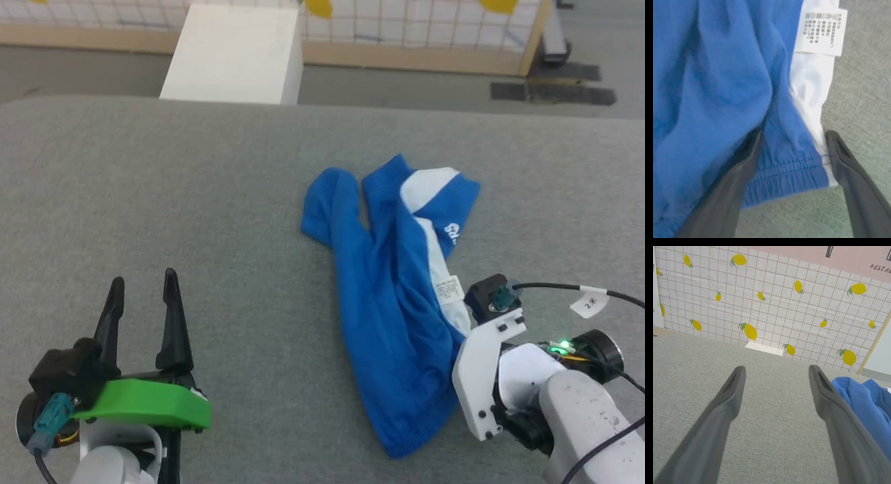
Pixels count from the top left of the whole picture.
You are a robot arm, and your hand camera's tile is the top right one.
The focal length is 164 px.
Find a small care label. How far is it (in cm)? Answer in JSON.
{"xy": [822, 31], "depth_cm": 10.1}
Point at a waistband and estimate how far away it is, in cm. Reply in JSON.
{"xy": [788, 175], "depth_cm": 9.7}
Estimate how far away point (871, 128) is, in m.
0.100
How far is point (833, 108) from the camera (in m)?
0.102
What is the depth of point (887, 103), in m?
0.101
